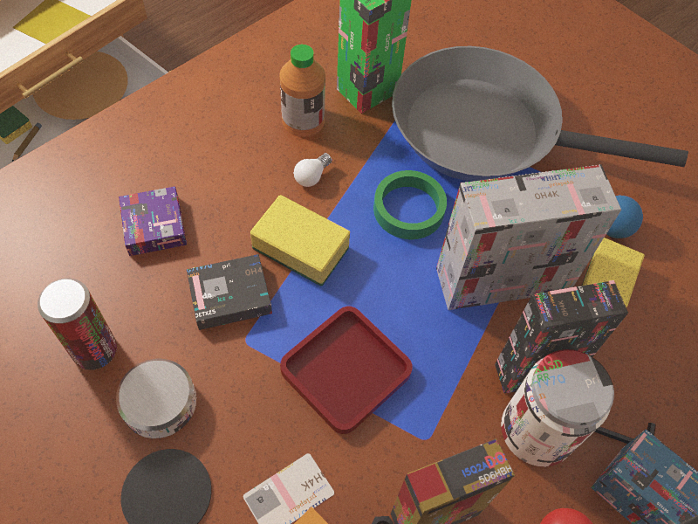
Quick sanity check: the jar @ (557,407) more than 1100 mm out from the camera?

no

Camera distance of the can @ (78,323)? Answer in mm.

777 mm

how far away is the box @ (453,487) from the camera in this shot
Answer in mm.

660 mm

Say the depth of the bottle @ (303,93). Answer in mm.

990 mm

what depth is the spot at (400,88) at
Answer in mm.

1070 mm

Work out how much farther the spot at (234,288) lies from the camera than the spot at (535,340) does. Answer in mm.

155 mm

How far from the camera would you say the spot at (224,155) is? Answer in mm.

1046 mm

